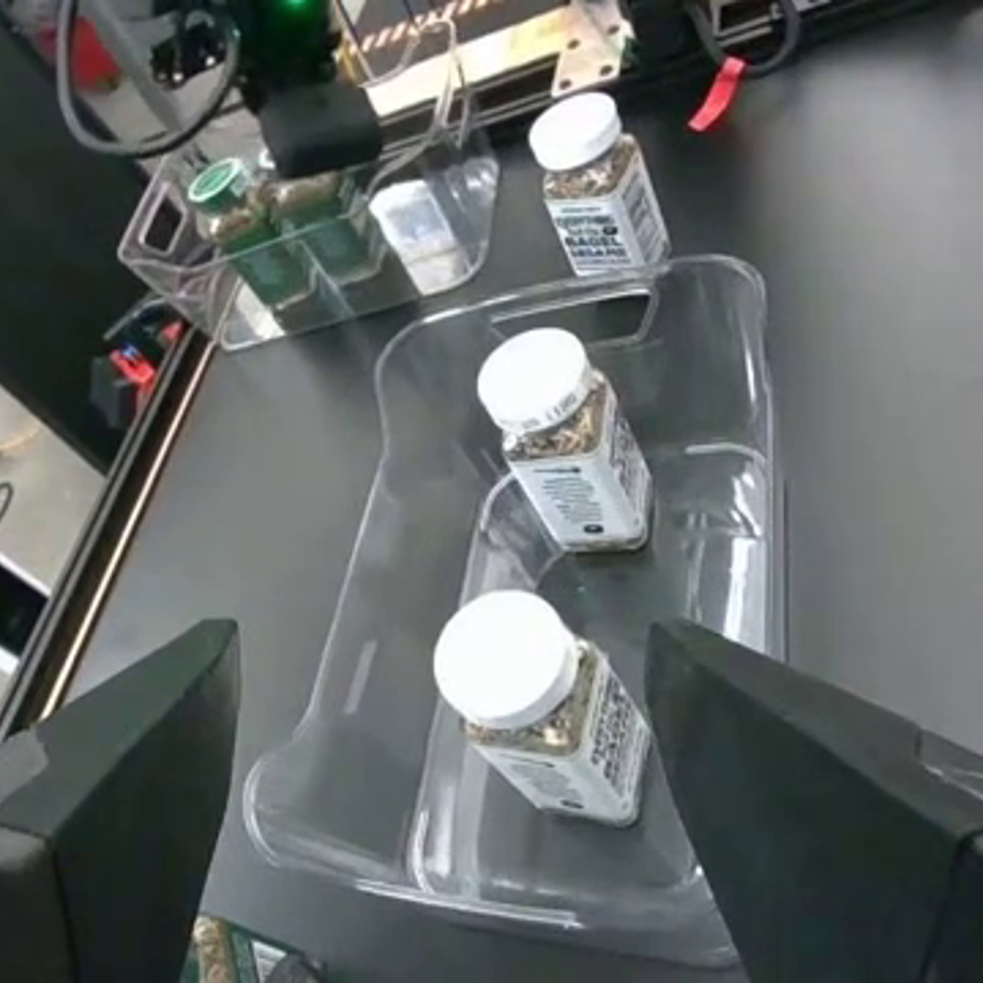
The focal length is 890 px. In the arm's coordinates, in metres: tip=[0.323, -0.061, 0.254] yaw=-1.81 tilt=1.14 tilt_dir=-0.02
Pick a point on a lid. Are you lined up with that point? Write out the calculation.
Lid: pixel (506, 643)
Spot straight below the gripper: below the image
Error right in the image ≈ -0.032 m
Error up in the image ≈ 0.099 m
Image right, in the arm's axes = (cos(yaw), sin(yaw)) = (cos(-1.81), sin(-1.81)) = (-0.237, -0.972)
Image up, in the arm's axes = (-sin(yaw), cos(yaw)) = (0.972, -0.237)
Move = error right · image right + error up · image up = -0.032 · (-0.237, -0.972) + 0.099 · (0.972, -0.237) = (0.104, 0.008) m
New position = tip + move = (0.323, -0.061) + (0.104, 0.008) = (0.427, -0.053) m
Length of the move = √(0.104² + 0.008²) = 0.104 m
Lined up (within 0.02 m)? 0.104 ≥ 0.02, so no
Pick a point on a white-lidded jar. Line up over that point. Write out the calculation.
White-lidded jar: pixel (536, 694)
Spot straight below the gripper: below the image
Error right in the image ≈ -0.027 m
Error up in the image ≈ 0.080 m
Image right, in the arm's axes = (cos(yaw), sin(yaw)) = (cos(-1.81), sin(-1.81)) = (-0.237, -0.972)
Image up, in the arm's axes = (-sin(yaw), cos(yaw)) = (0.972, -0.237)
Move = error right · image right + error up · image up = -0.027 · (-0.237, -0.972) + 0.080 · (0.972, -0.237) = (0.084, 0.007) m
New position = tip + move = (0.323, -0.061) + (0.084, 0.007) = (0.407, -0.054) m
Length of the move = √(0.084² + 0.007²) = 0.084 m
Lined up already (within 0.02 m)? 0.084 ≥ 0.02, so no
